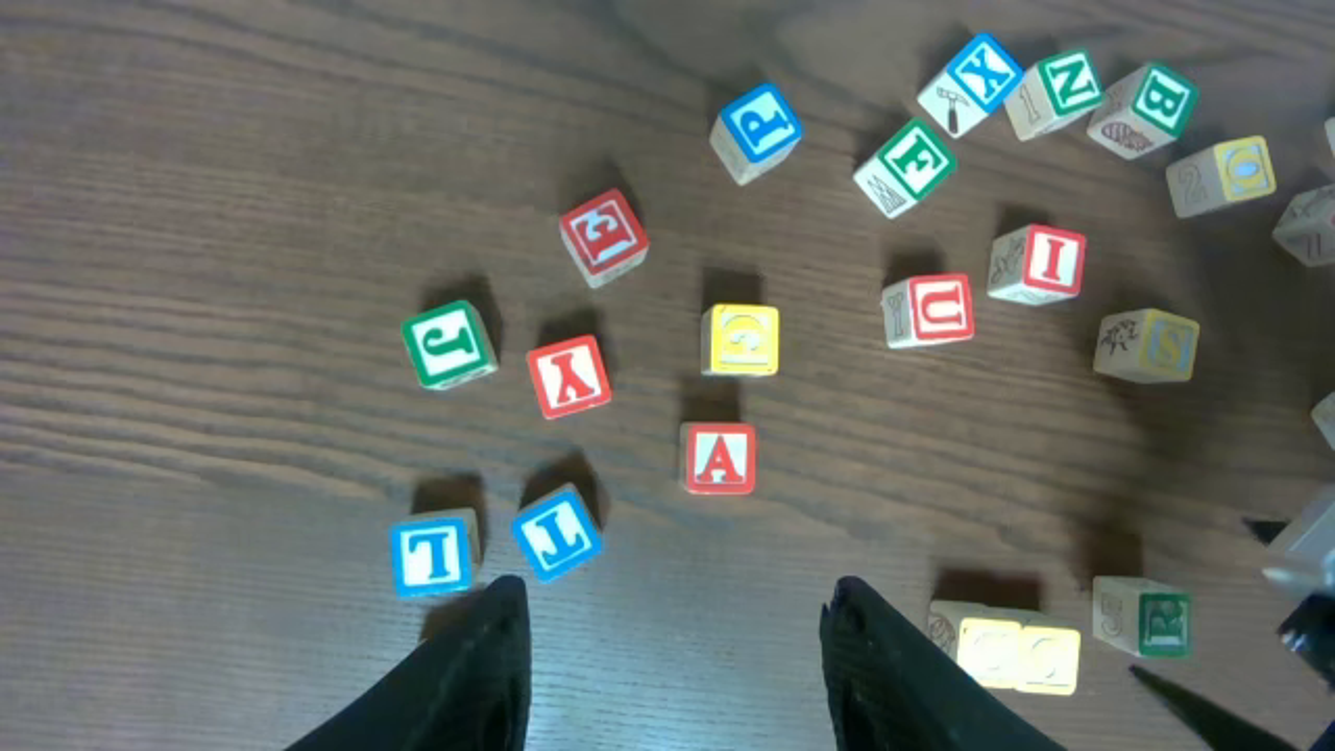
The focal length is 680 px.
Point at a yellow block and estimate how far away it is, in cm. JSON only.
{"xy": [743, 324], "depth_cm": 30.1}
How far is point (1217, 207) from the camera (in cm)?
34.4
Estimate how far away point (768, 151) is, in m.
0.306
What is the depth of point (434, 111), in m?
0.320
